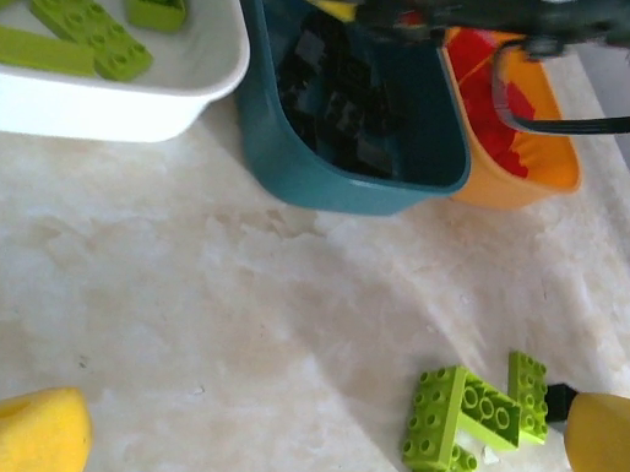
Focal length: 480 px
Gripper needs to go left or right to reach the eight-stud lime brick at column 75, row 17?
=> left
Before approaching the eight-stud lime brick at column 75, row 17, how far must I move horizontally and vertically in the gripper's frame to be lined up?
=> 14.5 cm to the left, then 6.6 cm up
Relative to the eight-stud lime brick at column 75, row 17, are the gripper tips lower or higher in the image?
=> lower
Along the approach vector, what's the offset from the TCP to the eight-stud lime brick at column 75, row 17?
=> around 23.1 cm
